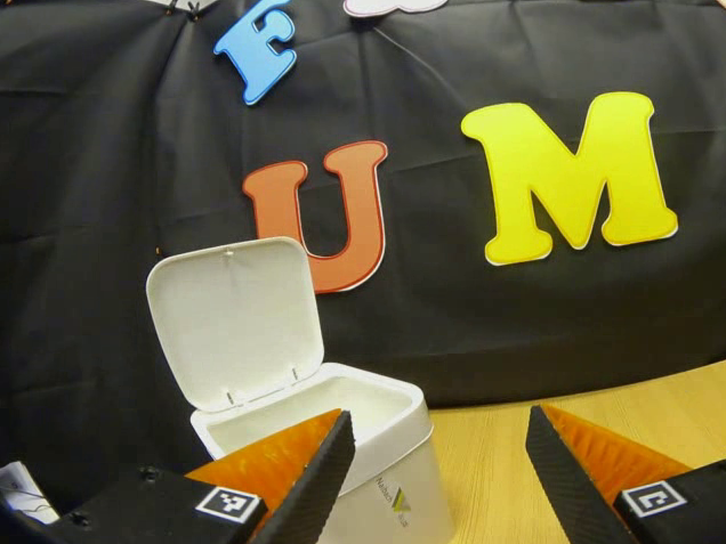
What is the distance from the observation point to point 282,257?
1.307 ft

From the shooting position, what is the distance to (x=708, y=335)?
451 mm

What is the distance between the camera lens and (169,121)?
2.421ft

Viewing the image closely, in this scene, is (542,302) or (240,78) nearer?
(542,302)

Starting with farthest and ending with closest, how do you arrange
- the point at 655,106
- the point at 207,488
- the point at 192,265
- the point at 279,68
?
the point at 279,68
the point at 655,106
the point at 192,265
the point at 207,488

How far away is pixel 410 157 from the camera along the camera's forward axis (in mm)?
588

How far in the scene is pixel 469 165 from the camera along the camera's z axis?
55.0 centimetres

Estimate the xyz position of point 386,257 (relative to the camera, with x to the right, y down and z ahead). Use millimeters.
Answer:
(40, -29, 629)

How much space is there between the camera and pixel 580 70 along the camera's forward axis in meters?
0.46

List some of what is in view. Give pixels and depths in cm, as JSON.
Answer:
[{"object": "white desktop bin", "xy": [385, 503], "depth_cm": 25.6}]

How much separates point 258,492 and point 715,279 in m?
0.73

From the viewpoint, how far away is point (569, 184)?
493 millimetres

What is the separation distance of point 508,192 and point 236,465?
1.820 feet

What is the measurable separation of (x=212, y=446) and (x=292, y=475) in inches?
9.55

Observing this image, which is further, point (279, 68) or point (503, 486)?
point (279, 68)

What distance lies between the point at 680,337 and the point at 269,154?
2.965 feet

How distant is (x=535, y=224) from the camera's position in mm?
525

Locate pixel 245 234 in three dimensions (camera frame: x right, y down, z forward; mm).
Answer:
(-245, -85, 726)
